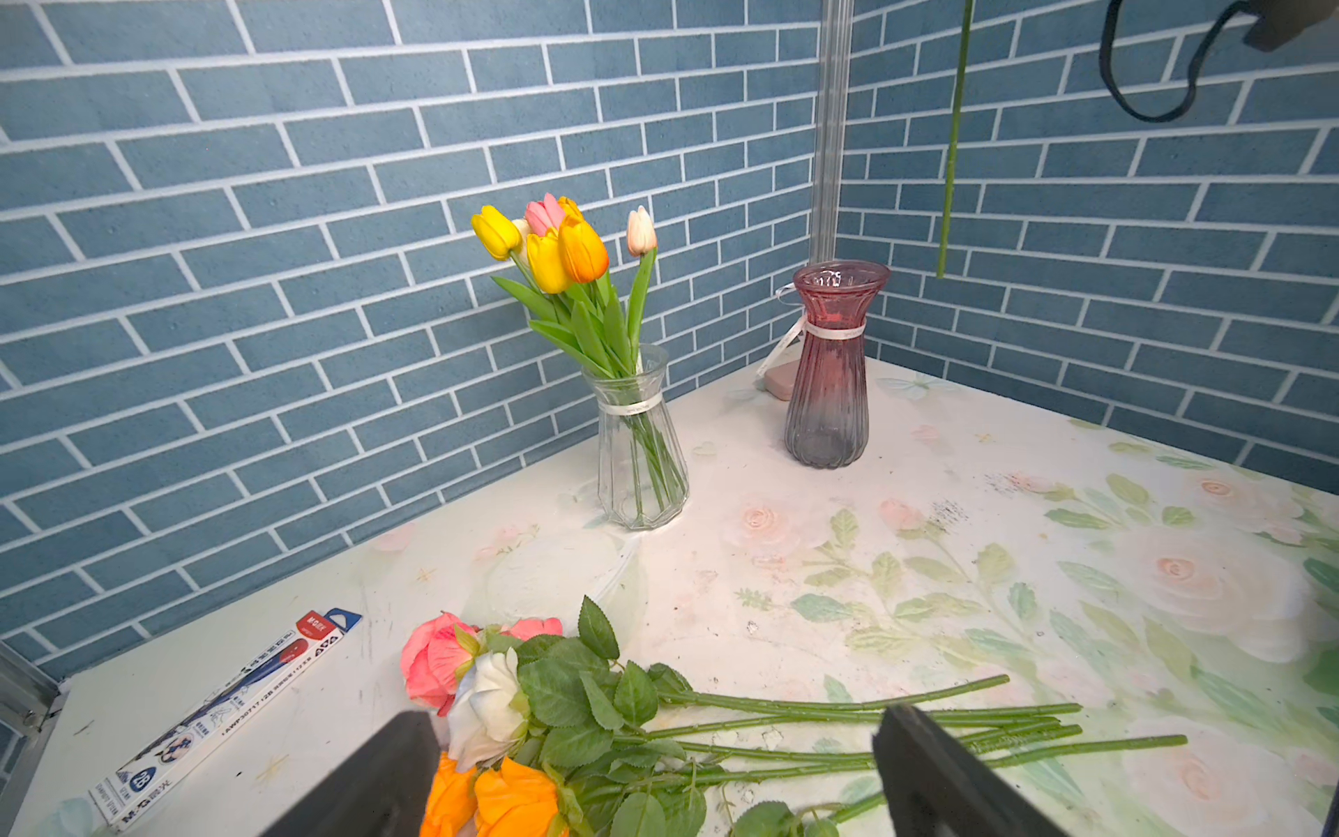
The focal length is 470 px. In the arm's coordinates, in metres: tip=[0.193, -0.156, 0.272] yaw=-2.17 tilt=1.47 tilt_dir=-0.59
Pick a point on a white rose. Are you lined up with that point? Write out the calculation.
White rose: at (485, 725)
Going straight down, the gripper lands: below the picture
Offset right in the picture ≈ -0.133 m
Offset up in the picture ≈ 0.116 m
Picture right, in the arm's axes = (cos(yaw), sin(yaw)) = (cos(-2.17), sin(-2.17)) = (-0.564, -0.826)
Picture up, in the arm's axes = (-sin(yaw), cos(yaw)) = (0.826, -0.564)
Move = offset right × picture right + offset up × picture up = -0.133 × (-0.564, -0.826) + 0.116 × (0.826, -0.564) = (0.171, 0.044) m
Goal = tip + move = (0.193, -0.156) + (0.171, 0.044) = (0.364, -0.112) m
Distance to move = √(0.171² + 0.044²) = 0.177 m
Lined up (within 0.02 m)? 0.177 ≥ 0.02, so no
